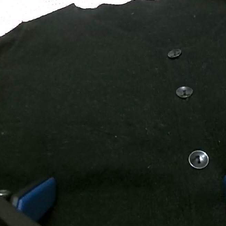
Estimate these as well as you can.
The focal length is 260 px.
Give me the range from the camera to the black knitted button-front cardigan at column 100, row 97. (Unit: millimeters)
194 mm
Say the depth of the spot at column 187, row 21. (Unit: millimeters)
265 mm
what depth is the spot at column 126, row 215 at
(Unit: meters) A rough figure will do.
0.12 m
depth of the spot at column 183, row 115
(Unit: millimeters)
168 mm
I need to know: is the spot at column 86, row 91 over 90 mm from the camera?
Yep
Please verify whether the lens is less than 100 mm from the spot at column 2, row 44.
Nope
